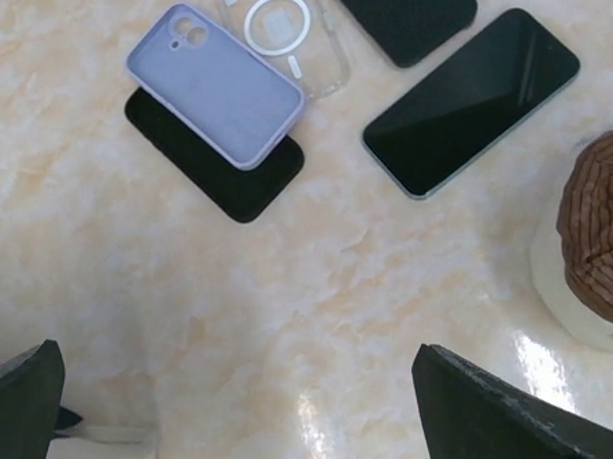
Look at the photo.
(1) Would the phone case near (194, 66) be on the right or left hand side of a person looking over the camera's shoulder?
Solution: left
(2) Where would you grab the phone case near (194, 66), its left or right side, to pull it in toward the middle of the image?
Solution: right
